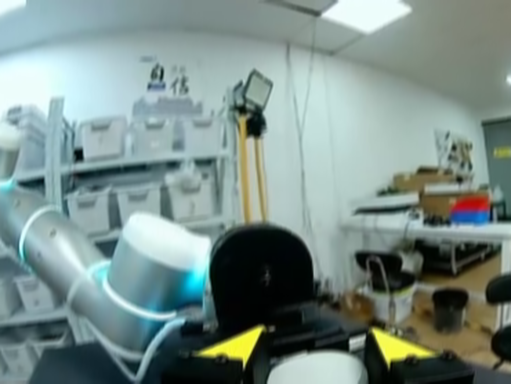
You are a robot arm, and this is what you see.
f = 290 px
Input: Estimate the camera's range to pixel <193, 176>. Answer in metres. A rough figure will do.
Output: 1.6
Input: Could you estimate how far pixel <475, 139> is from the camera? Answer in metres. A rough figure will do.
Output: 3.8
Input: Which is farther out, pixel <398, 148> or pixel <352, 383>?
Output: pixel <398, 148>
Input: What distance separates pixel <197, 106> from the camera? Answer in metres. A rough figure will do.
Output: 2.3
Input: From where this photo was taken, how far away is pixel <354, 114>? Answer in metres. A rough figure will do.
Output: 2.8
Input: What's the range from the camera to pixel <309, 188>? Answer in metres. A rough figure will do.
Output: 2.5
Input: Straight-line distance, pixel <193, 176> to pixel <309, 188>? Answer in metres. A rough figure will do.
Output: 1.3
